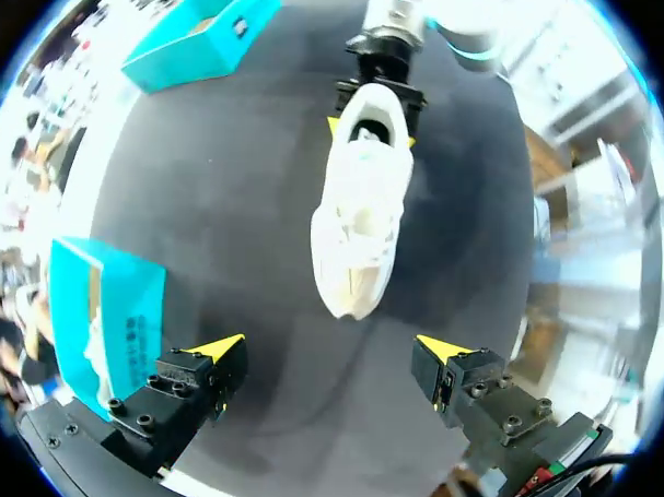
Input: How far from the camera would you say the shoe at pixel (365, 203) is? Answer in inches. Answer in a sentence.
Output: It's about 9.1 in away.
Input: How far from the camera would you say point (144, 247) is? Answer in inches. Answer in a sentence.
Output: It's about 12.9 in away.
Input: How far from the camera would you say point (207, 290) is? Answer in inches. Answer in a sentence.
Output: It's about 12.7 in away.
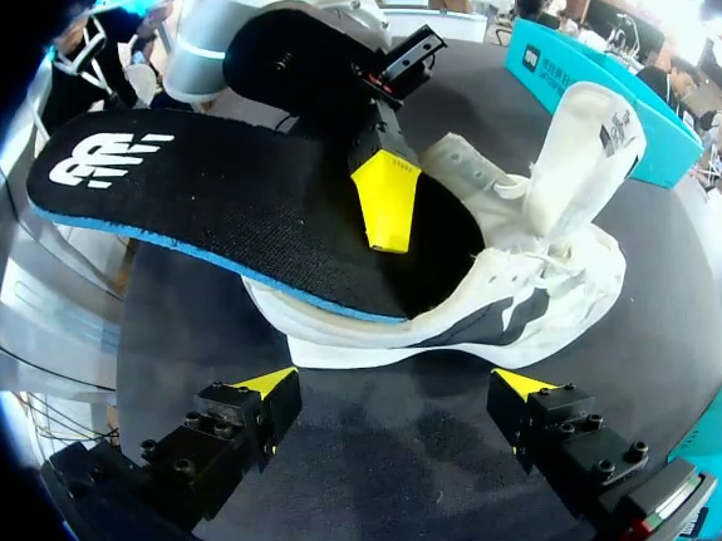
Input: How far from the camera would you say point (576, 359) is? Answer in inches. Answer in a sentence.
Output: It's about 6.3 in away.
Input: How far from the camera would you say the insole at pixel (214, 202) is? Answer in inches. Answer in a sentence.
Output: It's about 2.7 in away.
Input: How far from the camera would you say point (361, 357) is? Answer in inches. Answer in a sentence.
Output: It's about 6.8 in away.
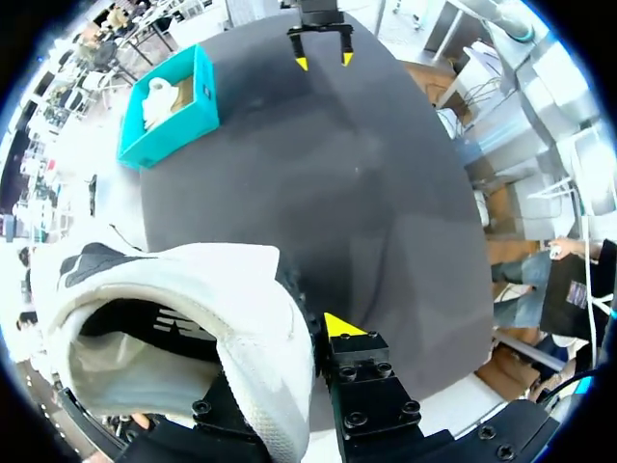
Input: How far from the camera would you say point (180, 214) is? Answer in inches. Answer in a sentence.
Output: It's about 19.1 in away.
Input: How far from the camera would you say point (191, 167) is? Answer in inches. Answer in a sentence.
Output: It's about 19.3 in away.
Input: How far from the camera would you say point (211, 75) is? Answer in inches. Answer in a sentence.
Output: It's about 19.1 in away.
